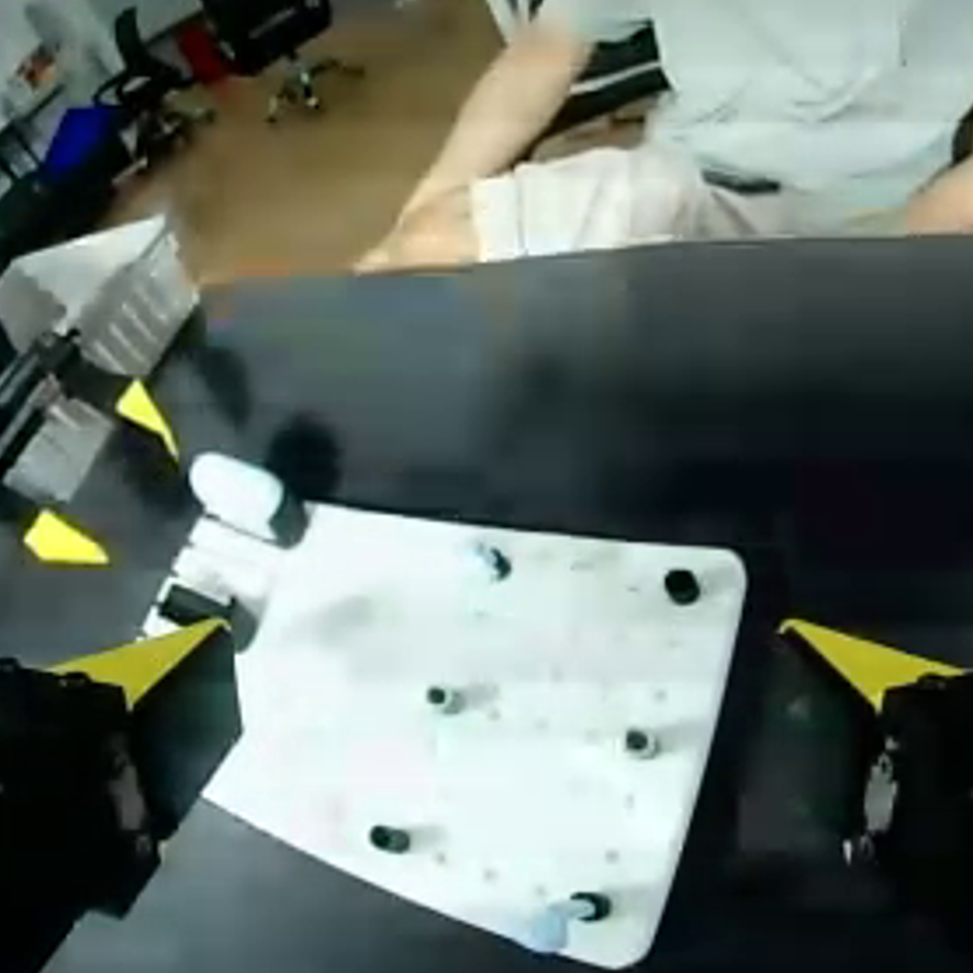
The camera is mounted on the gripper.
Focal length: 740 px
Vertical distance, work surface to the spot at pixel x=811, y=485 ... 0.0 centimeters
